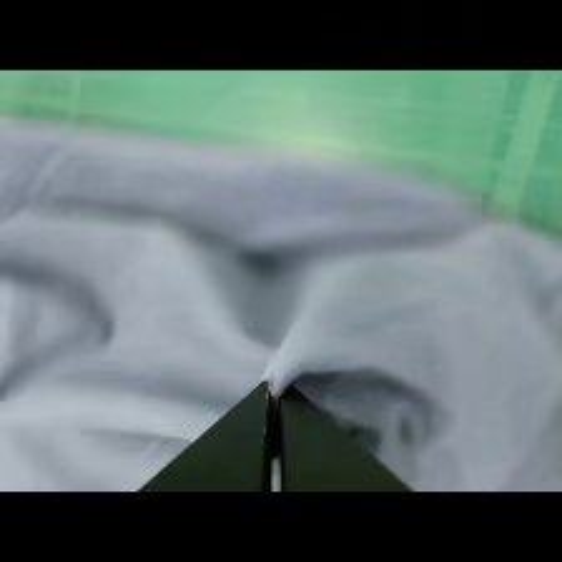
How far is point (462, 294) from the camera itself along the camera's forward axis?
0.675 feet

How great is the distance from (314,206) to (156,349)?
3.46 inches

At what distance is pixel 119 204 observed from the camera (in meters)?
0.250

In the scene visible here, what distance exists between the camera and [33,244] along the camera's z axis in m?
0.260

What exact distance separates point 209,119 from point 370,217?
86 mm

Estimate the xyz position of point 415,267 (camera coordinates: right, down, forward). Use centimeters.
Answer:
(6.3, -1.6, 21.0)

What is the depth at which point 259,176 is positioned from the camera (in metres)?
0.236

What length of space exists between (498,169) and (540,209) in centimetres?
2.2

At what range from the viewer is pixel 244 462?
11.8 centimetres

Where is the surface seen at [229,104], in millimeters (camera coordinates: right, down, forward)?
(-6, -91, 251)

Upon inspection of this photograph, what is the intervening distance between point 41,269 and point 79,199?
0.118 ft

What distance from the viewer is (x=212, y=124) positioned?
0.825ft

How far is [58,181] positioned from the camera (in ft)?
0.848

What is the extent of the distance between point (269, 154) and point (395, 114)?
5.3 centimetres

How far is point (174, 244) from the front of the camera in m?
0.243

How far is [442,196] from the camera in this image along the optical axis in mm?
219

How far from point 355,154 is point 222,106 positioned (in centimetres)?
6.3

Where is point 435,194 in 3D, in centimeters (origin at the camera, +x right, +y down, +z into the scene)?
(7.3, -4.5, 21.9)
